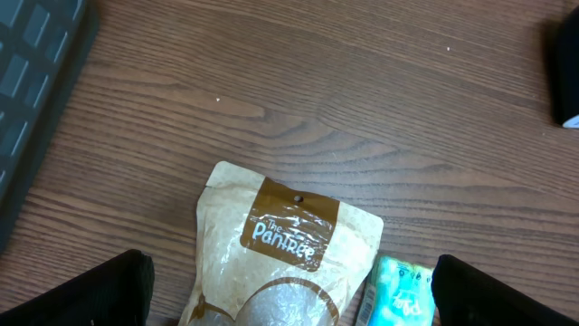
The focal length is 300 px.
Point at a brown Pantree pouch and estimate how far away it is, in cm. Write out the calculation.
Position in the image: (280, 244)
Edge pixels: (197, 243), (370, 269)
Apparent size = sqrt((370 - 197)^2 + (269 - 243)^2) = 175 px
Physical size: about 14.0 cm
Distance from the camera = focal length * physical size / apparent size = 300 * 14.0 / 175 = 24.0 cm
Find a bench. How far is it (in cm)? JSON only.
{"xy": [362, 91], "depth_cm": 28.5}
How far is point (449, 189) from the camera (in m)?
0.278
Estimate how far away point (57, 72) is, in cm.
22.1
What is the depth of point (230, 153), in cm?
26.3
